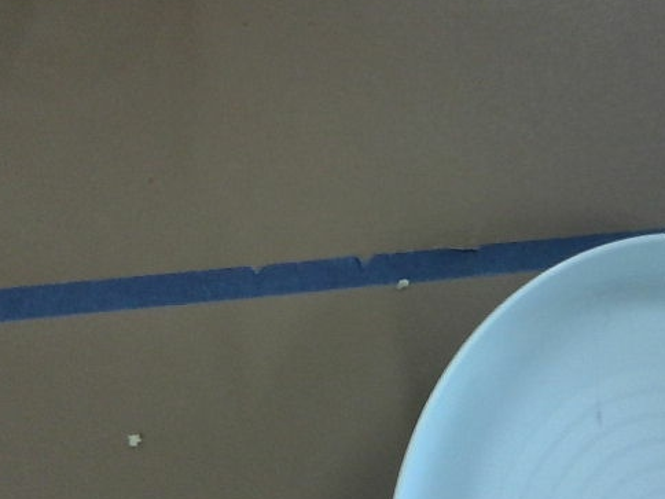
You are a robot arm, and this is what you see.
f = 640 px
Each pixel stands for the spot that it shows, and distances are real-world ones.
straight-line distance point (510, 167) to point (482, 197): 0.5 in.
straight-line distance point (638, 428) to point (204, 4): 7.2 in.
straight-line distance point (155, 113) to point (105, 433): 3.8 in.
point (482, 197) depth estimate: 7.9 in.
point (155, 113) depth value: 7.8 in.
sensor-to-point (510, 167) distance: 8.0 in.
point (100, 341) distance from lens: 7.3 in.
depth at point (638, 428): 7.0 in.
